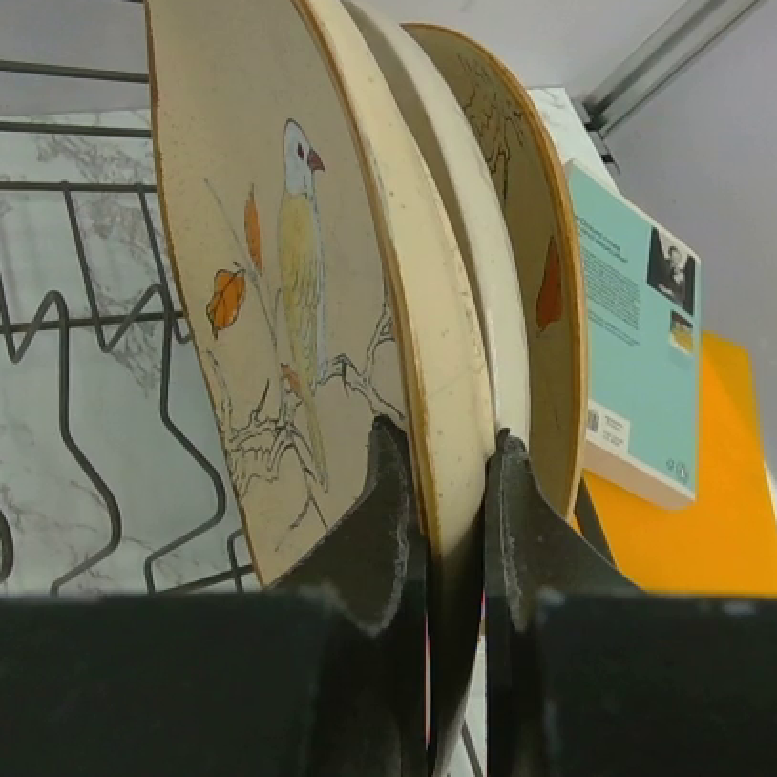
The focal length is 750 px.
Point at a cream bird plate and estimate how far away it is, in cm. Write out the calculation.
Position in the image: (518, 149)
Edges: (466, 37), (583, 439)
Size in the image = √((583 − 466)² + (439 − 37)²) = 419 px
Real size ≈ 11.0 cm
Distance = focal length × real size ÷ size in the image = 750 × 11.0 ÷ 419 = 19.7 cm
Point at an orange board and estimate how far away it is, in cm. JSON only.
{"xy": [709, 546], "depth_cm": 45.1}
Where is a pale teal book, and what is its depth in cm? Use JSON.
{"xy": [640, 273], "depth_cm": 48.7}
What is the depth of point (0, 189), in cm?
31.2
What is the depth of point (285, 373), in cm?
19.5
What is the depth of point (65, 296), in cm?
30.9
